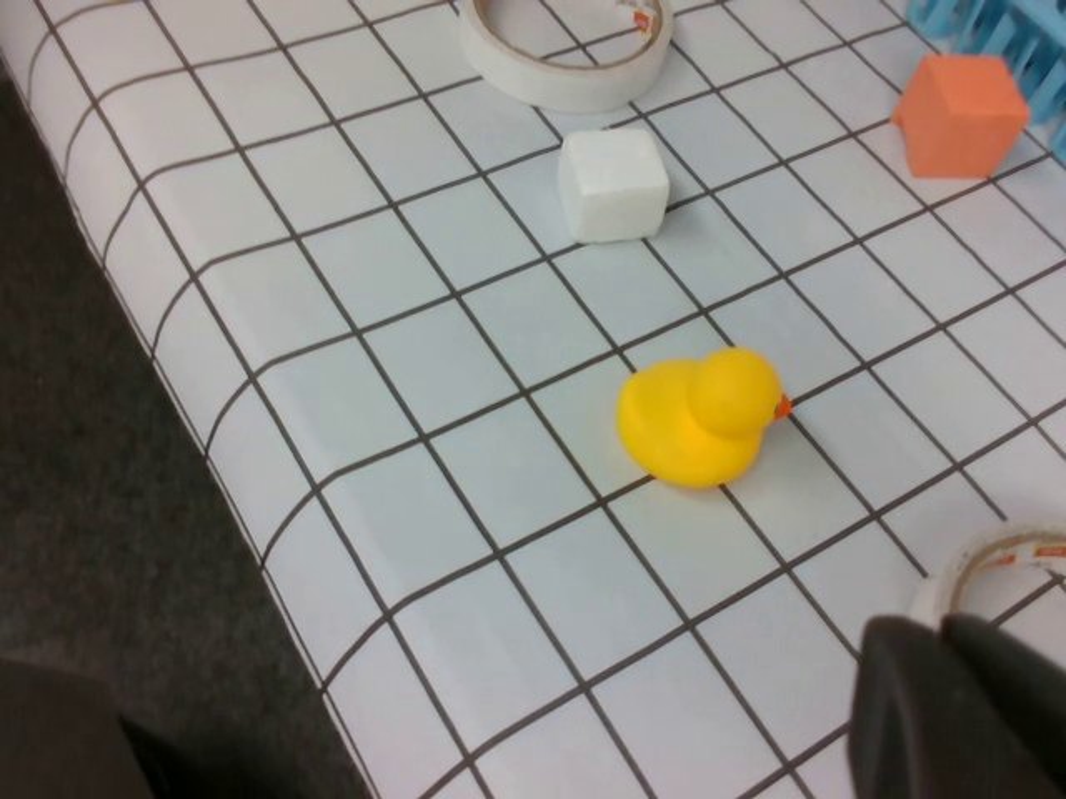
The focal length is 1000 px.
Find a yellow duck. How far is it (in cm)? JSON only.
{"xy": [698, 415], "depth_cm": 32.6}
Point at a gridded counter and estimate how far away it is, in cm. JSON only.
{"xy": [415, 333], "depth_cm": 36.6}
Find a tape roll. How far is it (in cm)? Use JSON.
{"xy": [983, 563], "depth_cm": 32.7}
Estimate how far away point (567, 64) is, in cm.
45.5
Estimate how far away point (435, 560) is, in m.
0.320
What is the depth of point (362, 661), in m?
0.309
